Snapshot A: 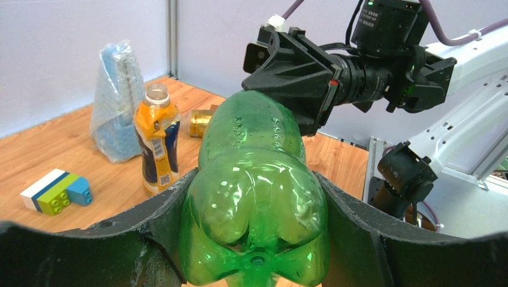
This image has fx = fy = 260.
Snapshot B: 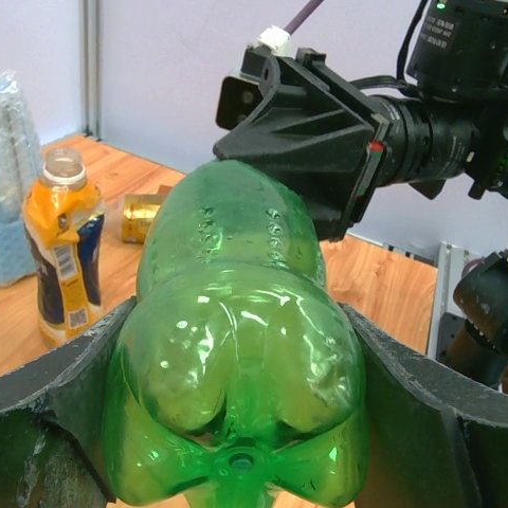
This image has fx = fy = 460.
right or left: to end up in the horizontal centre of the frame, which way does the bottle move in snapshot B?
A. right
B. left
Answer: A. right
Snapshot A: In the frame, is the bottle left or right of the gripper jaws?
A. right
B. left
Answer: B. left
